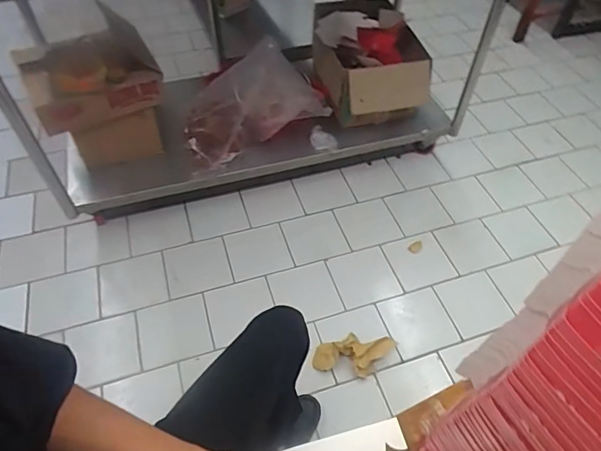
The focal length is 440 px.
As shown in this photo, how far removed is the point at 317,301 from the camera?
4.525 ft

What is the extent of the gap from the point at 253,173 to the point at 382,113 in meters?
0.483

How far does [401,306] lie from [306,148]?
59.1 cm

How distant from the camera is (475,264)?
1413 millimetres

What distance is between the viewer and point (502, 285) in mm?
1395

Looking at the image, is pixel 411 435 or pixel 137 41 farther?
pixel 137 41

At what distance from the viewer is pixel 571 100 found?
197.7cm

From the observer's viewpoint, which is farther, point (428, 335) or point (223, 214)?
point (223, 214)

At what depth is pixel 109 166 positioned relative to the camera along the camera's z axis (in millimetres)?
1443

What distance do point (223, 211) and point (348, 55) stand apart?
696mm

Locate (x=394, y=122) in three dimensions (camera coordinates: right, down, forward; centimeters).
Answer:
(32.9, -35.7, 153.9)

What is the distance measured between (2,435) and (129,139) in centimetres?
117.3

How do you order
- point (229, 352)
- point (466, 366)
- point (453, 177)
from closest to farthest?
point (466, 366) < point (229, 352) < point (453, 177)

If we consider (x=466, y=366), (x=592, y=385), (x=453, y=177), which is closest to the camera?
(x=592, y=385)

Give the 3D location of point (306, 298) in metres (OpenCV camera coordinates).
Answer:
(0.018, 0.227, 1.385)

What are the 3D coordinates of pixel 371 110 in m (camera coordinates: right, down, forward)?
(0.239, -0.386, 1.486)

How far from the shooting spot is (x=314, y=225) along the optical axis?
4.929ft

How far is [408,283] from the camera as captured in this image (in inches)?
54.25

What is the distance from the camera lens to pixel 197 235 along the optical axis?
1.538 m

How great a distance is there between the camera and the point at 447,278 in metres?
1.382

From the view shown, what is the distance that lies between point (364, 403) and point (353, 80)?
0.965 meters

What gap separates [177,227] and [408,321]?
821mm

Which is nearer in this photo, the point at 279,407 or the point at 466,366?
the point at 466,366
